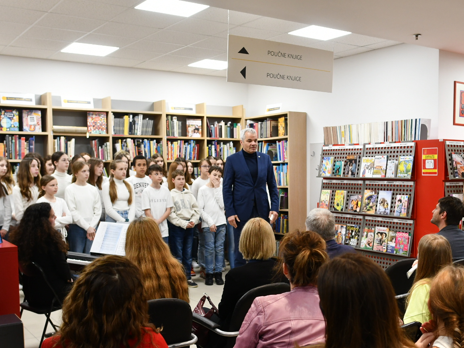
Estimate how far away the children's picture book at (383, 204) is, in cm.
601.2
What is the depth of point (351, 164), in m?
6.406
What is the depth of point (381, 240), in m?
6.016
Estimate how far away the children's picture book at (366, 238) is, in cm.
616.0
